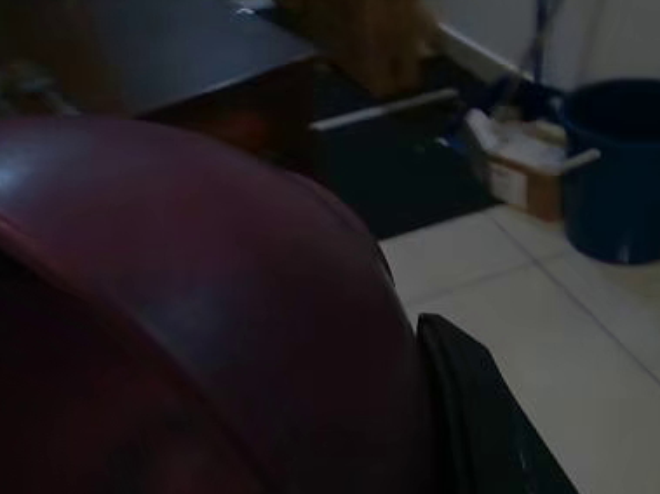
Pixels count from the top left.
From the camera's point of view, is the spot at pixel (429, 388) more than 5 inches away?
no
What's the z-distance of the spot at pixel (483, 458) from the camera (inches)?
about 2.8 inches
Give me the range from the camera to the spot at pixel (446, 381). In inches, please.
about 3.1 inches
